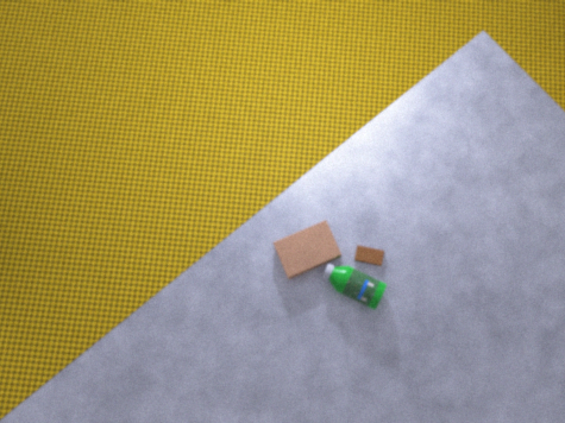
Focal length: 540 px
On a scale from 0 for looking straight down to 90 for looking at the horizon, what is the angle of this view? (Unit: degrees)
14°.

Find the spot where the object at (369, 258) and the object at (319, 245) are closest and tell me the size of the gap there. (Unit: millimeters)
27 millimetres.

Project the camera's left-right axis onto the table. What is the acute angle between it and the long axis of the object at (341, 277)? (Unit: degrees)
27°.

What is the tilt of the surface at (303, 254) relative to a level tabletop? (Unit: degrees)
0°.

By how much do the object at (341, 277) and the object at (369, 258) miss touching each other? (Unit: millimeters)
20 millimetres.

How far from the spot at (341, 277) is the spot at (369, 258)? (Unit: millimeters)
81 millimetres.

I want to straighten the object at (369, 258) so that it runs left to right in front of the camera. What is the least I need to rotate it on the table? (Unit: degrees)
13°.

